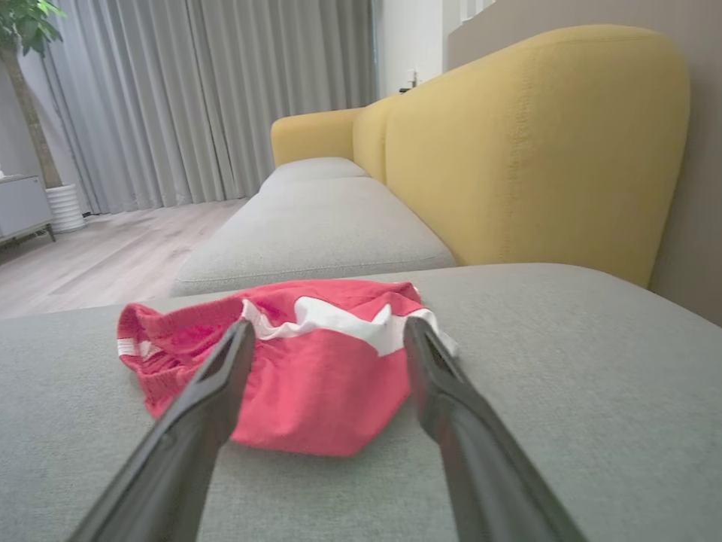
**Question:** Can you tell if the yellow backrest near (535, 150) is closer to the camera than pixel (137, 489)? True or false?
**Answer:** False.

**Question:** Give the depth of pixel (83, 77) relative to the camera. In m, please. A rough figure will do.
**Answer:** It's 3.17 meters away.

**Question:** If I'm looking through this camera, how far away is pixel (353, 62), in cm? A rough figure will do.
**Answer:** 345 centimeters or so.

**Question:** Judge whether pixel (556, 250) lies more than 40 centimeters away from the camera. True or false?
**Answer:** True.

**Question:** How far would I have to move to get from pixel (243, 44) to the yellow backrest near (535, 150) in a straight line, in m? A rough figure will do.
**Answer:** It's about 3.46 meters.

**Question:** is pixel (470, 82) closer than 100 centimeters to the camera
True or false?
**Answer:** True.

